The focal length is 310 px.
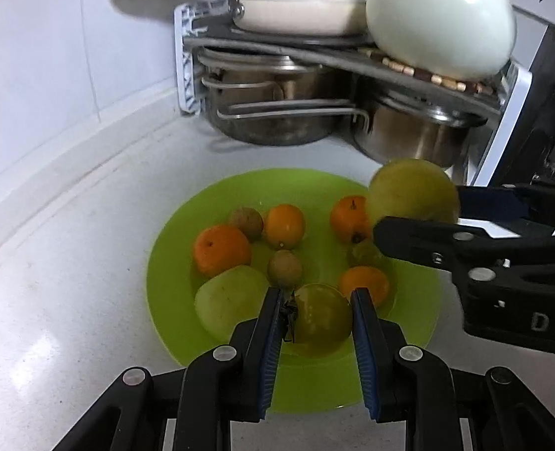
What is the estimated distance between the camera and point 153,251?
0.222 meters

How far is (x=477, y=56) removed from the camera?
0.623 feet

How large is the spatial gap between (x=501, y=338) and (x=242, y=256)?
0.170m

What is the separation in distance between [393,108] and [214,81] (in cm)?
20.2

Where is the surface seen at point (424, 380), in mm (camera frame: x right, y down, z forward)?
(34, 38, 60)

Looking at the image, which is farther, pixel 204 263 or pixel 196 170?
pixel 196 170

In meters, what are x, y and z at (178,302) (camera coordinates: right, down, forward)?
(-0.070, 0.053, 0.200)

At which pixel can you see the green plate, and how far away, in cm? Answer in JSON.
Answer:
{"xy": [419, 328], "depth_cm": 18.3}

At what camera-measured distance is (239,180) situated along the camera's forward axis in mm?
287

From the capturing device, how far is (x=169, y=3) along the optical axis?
1.022 feet

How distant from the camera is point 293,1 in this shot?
0.256 m

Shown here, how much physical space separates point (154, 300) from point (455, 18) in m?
0.314

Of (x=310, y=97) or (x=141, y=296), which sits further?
(x=310, y=97)

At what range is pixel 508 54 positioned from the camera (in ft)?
0.619

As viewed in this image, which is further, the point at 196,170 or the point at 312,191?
the point at 196,170

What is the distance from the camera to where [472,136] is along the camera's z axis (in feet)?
1.201

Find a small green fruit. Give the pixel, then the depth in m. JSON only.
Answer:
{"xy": [320, 312], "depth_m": 0.105}

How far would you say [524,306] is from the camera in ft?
0.183

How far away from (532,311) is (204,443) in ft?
0.266
